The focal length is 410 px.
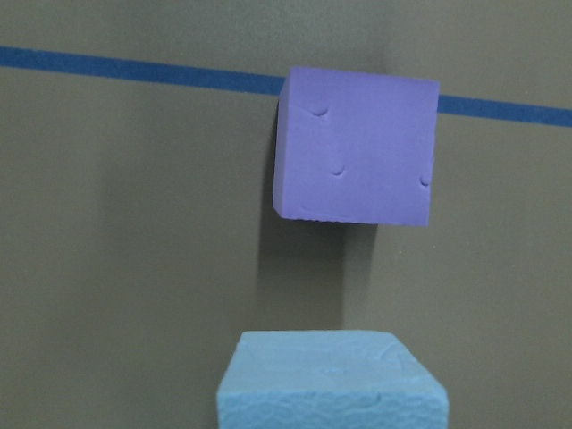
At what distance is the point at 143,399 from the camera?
8.82 inches

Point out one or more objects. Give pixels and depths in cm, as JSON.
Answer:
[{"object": "blue block", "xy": [331, 381], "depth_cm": 11.8}, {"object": "purple block", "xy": [356, 147], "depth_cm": 16.4}]

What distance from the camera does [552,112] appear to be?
0.234 m

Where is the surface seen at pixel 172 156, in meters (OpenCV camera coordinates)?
(-0.059, -0.029, 0.215)

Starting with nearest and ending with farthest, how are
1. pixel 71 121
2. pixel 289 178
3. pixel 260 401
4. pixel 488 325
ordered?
pixel 260 401, pixel 289 178, pixel 71 121, pixel 488 325

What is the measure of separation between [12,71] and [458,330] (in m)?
0.276

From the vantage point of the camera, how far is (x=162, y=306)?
22.1 cm

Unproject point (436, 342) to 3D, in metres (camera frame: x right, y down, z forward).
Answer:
(0.087, 0.075, 0.239)

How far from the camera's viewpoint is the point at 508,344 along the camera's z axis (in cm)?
24.4

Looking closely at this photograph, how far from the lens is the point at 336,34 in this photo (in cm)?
21.8

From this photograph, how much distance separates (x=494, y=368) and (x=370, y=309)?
0.086 m

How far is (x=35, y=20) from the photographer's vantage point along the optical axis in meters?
0.204

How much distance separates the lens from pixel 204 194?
0.716ft

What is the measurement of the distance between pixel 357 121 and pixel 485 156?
0.358 feet

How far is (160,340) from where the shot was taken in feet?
0.730

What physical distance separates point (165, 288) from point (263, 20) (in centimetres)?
15.0

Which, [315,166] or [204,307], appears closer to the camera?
[315,166]
